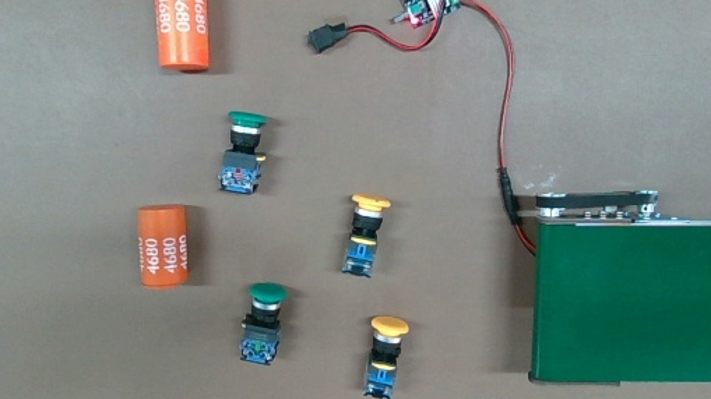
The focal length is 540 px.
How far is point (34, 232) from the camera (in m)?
0.569
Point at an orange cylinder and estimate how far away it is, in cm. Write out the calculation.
Pixel: (183, 27)
Opposite edges: (156, 23), (207, 22)
Size in pixels = √((207 - 156)² + (23 - 22)²) = 51 px
Physical size ≈ 4.6 cm
Depth = focal length × physical size / size in pixels = 540 × 4.6 / 51 = 48.7 cm
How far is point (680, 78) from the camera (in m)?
0.528
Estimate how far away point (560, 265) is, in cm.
48.7
